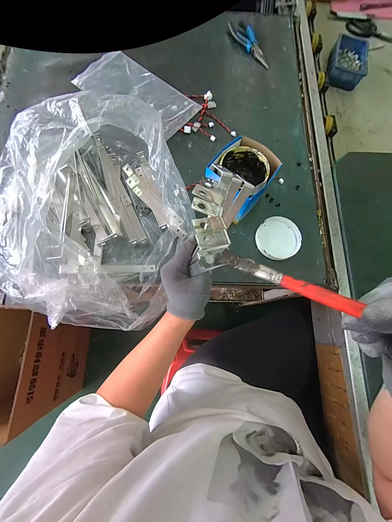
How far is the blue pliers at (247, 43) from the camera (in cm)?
55.8
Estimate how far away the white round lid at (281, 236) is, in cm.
43.0
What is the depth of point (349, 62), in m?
0.607
